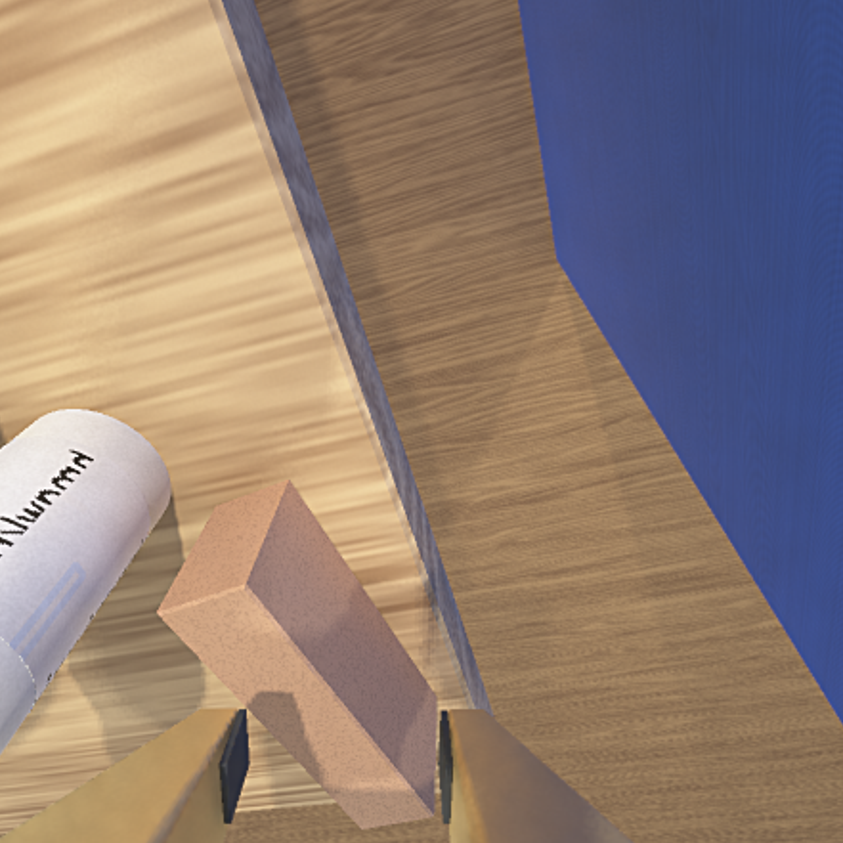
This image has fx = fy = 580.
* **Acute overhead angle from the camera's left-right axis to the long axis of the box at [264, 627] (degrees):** 66°
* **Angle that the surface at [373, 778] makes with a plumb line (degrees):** 90°
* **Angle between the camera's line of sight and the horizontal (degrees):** 61°
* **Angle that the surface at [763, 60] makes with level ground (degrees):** 90°
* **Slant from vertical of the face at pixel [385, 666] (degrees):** 0°
